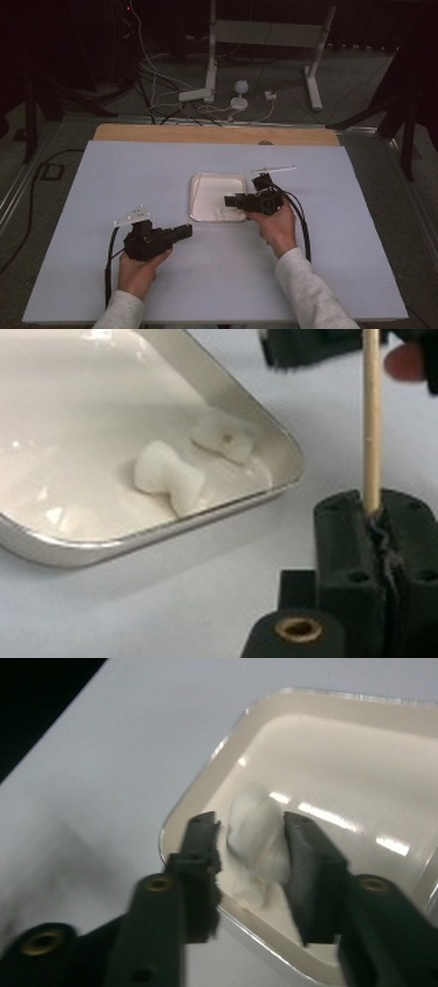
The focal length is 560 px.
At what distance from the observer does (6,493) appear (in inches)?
7.98

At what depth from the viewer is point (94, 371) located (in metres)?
0.278

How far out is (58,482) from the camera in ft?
0.708

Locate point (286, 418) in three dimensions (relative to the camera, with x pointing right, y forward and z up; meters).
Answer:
(0.040, 0.331, 0.044)

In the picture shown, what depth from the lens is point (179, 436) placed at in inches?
10.59

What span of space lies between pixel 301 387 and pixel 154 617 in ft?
0.740

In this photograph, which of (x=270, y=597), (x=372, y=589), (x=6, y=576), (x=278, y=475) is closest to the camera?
(x=372, y=589)

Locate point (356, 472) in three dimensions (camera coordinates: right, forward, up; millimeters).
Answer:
(80, 320, 12)

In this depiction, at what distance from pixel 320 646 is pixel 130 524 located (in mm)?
154

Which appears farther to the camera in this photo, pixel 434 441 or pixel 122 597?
pixel 434 441

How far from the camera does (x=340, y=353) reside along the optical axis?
19.6 centimetres

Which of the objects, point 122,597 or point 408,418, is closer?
point 122,597

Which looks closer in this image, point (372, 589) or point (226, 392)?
point (372, 589)

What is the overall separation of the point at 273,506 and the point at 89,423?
87 millimetres

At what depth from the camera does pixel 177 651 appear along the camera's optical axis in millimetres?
183

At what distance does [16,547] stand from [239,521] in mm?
94

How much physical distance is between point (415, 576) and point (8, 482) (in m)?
0.162

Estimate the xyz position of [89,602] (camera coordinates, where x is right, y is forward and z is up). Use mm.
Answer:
(-40, 184, -34)

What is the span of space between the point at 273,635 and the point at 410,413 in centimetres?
39.3

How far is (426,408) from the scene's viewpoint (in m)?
0.453

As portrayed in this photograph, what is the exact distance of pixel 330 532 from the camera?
0.313 ft

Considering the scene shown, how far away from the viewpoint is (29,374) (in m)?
0.256

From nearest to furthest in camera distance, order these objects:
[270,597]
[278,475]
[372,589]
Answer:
1. [372,589]
2. [270,597]
3. [278,475]
